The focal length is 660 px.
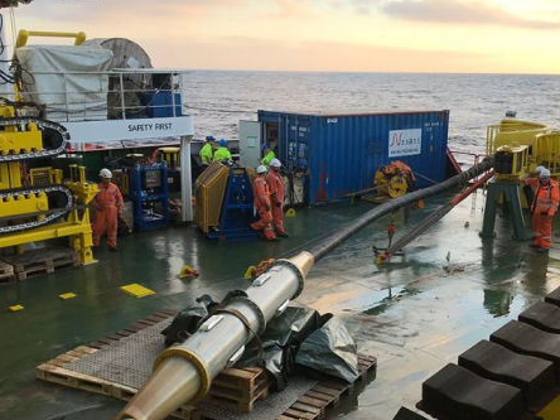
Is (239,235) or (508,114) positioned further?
(508,114)

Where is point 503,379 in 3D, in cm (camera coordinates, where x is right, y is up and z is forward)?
(125, -94, 357)

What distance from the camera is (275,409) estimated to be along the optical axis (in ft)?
22.8

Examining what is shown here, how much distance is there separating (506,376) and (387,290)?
297 inches

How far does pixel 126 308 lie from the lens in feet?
34.6

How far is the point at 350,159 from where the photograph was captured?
18646 mm

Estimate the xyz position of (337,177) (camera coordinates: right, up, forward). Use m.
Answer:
(1.62, 0.92, 18.50)

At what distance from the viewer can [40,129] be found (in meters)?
12.3

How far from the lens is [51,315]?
33.8 ft

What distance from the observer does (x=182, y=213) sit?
52.5 ft

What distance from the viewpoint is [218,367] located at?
18.5ft

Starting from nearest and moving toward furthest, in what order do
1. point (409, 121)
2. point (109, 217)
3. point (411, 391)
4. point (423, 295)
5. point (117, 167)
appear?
point (411, 391)
point (423, 295)
point (109, 217)
point (117, 167)
point (409, 121)

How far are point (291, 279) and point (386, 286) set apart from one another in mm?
4292

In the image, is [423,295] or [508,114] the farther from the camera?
[508,114]

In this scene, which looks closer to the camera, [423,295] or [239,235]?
[423,295]

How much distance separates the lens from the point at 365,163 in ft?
62.4

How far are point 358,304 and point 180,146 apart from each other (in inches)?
282

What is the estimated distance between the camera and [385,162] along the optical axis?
63.9ft

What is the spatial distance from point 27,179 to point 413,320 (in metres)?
7.98

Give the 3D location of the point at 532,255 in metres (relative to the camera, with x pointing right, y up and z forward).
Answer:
(5.21, -0.93, 13.21)

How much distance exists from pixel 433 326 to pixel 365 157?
10.1 metres

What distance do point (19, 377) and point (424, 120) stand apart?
15.0 m

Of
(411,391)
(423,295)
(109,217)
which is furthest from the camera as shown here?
(109,217)
